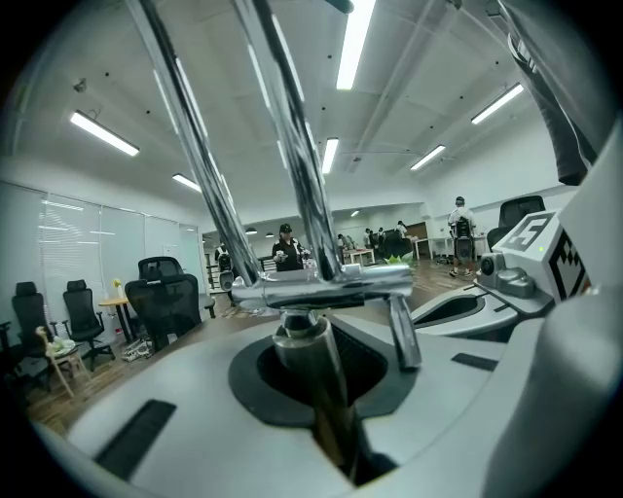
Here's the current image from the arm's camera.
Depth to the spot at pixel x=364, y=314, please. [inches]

22.7 inches.

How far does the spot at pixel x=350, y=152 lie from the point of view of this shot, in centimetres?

Approximately 358.8 centimetres.

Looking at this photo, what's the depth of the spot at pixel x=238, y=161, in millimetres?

It's about 3400 millimetres away.

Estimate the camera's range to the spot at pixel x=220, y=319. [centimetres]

The spot at pixel x=220, y=319 sits about 70.7 centimetres away.

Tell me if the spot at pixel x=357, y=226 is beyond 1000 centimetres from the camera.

no

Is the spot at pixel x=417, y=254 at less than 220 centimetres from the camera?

no

